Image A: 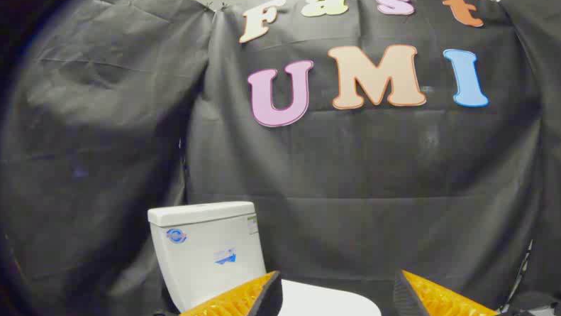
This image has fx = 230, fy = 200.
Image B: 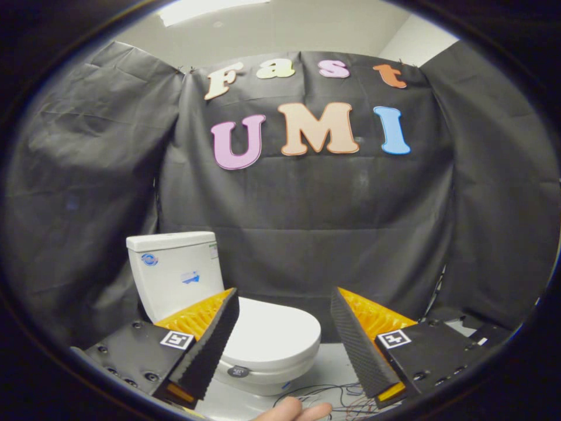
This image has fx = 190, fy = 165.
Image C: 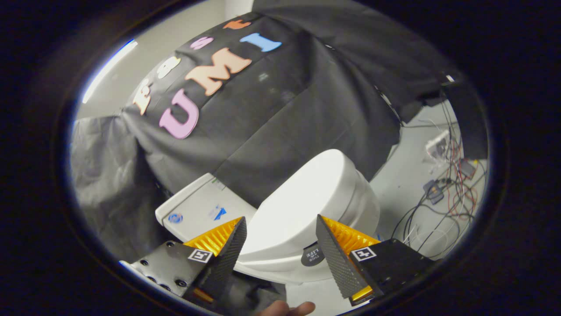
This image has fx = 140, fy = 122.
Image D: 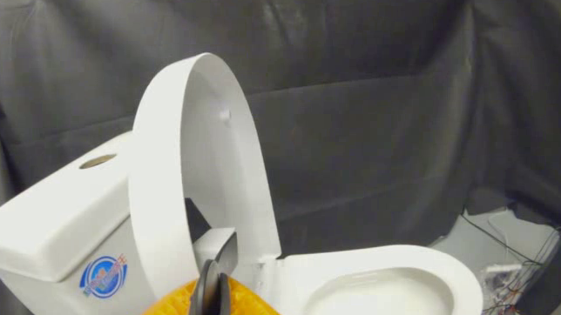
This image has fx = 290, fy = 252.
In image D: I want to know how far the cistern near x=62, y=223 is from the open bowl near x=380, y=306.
53.9 cm
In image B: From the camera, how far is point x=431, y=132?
70.2 cm
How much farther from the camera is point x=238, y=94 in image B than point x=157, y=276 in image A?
24.2 cm
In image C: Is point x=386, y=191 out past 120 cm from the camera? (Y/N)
N
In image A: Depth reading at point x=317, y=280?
80.3 cm
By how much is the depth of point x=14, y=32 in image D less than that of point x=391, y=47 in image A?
41.5 cm
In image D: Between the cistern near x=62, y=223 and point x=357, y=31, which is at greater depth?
point x=357, y=31
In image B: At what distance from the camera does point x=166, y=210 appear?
91.2 cm
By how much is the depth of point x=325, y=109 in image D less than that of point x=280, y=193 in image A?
21.6 cm
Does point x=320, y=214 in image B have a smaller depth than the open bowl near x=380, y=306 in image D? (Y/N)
N
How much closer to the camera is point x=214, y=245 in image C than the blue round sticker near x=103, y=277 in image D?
9.6 cm
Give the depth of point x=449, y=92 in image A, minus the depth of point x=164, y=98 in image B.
-14.2 cm
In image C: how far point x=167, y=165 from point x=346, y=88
127.3 cm
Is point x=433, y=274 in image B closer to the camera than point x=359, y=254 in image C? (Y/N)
N
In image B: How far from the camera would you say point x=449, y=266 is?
70.0 cm
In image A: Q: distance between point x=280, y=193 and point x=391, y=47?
81.3 cm
